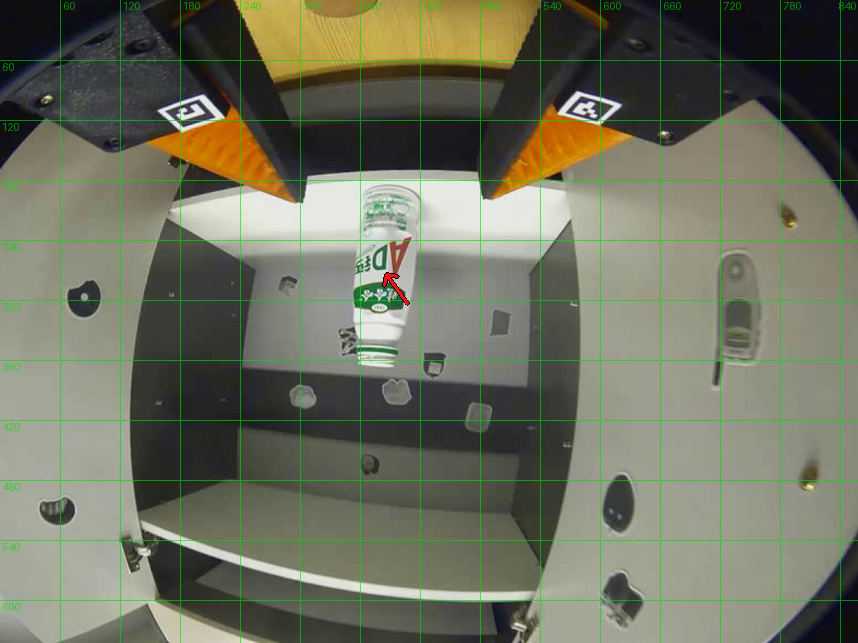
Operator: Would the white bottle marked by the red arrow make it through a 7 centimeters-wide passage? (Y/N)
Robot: Y.
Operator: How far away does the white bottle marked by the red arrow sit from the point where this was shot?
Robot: Approximately 29.9 centimeters.
